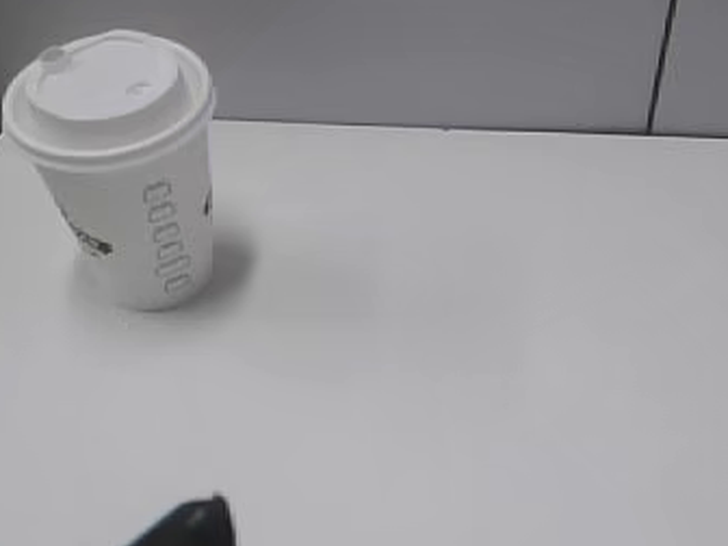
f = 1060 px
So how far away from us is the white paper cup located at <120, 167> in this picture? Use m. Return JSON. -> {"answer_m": 0.443}
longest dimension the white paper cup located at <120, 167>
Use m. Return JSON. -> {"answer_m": 0.124}
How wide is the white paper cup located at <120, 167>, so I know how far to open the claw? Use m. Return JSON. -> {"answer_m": 0.073}
